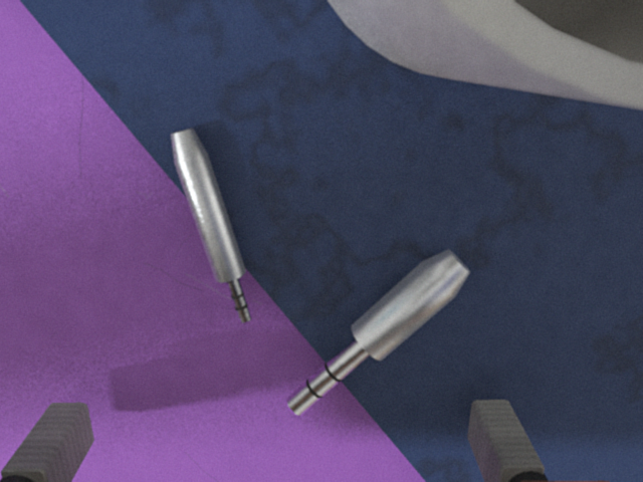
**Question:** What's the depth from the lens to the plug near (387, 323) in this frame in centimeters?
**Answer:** Around 13.2 cm

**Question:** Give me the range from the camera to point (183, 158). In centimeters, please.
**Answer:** Around 12.2 cm

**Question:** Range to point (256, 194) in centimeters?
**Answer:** Around 13.3 cm

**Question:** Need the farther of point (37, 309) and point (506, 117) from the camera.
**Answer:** Point (37, 309)

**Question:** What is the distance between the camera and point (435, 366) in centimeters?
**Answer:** Around 14.9 cm

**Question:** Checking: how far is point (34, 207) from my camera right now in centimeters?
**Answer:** Around 13.7 cm

